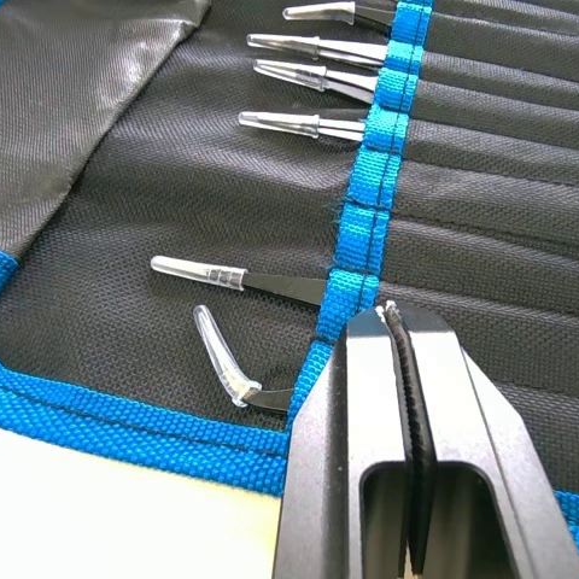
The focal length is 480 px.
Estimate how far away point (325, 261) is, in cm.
12.4
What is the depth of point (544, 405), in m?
0.104
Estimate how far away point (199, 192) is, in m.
0.130
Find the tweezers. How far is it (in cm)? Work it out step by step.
Pixel: (304, 121)
Endpoints: (237, 119), (364, 130)
Size in pixels = sqrt((364 - 237)^2 + (130 - 119)^2) = 127 px
Real size ≈ 4.0 cm
Distance = focal length * real size / size in pixels = 480 * 4.0 / 127 = 15.1 cm
